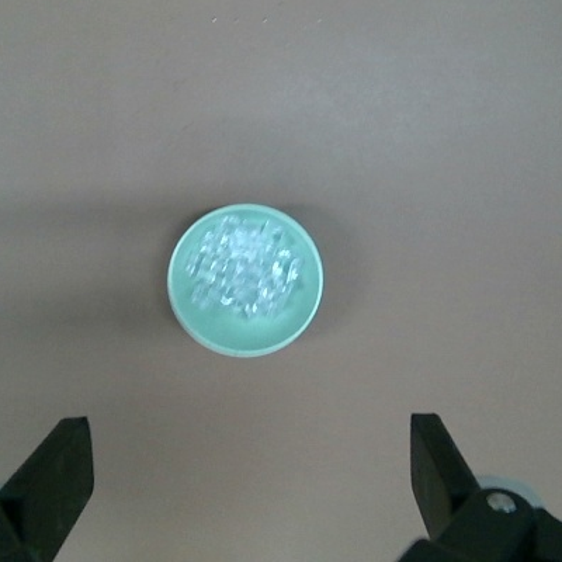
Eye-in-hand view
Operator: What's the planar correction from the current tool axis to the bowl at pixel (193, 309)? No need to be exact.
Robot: Move the gripper 7cm to the left and 5cm down.
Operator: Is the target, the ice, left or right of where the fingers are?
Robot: Looks like left.
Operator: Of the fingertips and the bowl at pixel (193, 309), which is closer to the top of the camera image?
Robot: The bowl at pixel (193, 309) is nearer the top of the camera image than the fingertips.
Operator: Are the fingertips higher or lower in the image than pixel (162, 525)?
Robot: The fingertips are higher in the image.
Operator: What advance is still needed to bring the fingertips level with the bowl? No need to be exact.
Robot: 33cm from the fingertips.
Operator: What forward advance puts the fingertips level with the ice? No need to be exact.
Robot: The ice: 34cm.
